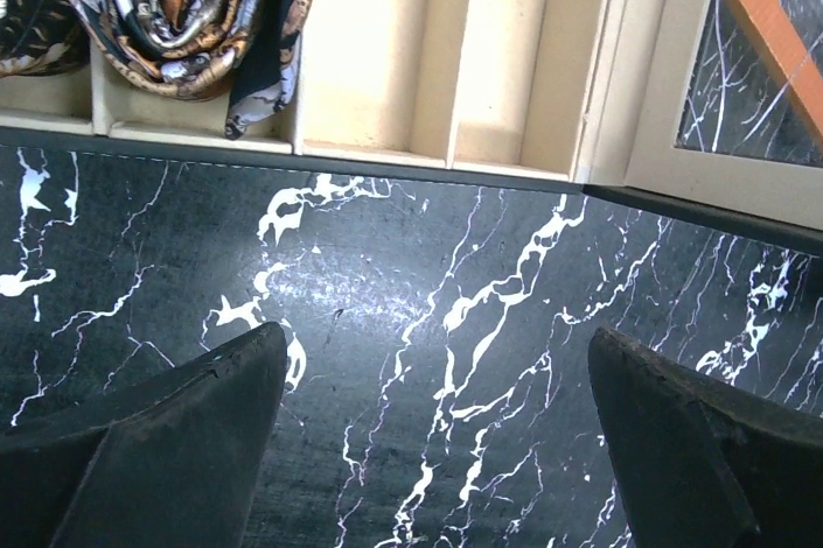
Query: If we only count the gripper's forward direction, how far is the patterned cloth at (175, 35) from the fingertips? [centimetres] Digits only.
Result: 7.0
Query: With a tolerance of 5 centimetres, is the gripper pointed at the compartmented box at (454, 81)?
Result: yep
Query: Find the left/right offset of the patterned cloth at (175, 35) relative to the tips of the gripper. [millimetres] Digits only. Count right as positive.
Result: -79
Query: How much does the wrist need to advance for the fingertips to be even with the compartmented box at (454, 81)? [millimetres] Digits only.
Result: 96
